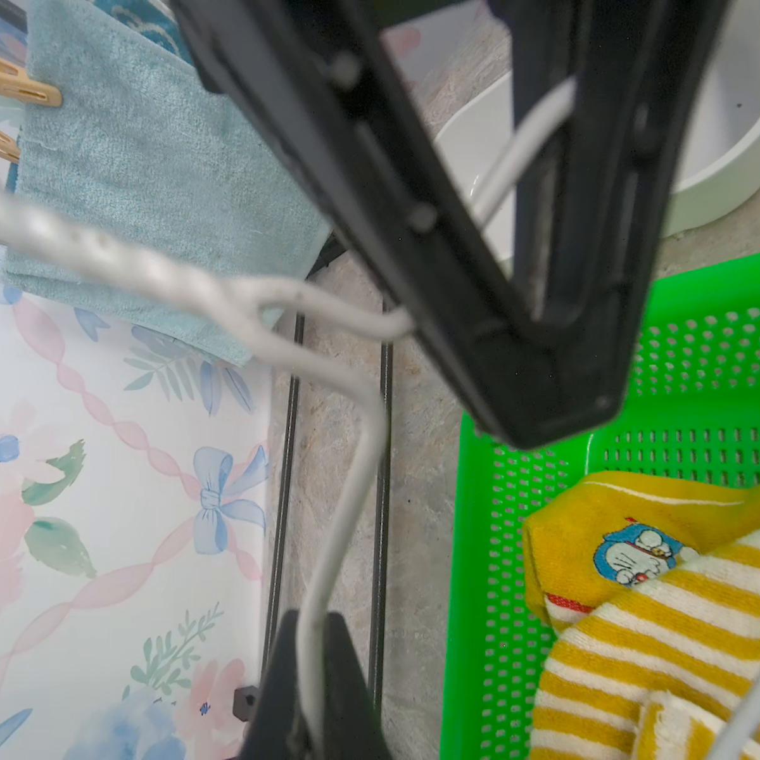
Question: would 21 inches of forward travel leave the gripper short of the teal towel at column 147, row 164
Answer: no

Question: To point the jaws dead-on at the teal towel at column 147, row 164, how much should they move horizontally and vertically in the gripper's own frame? I need it in inches.
Answer: 6.4 inches to the left and 3.2 inches up

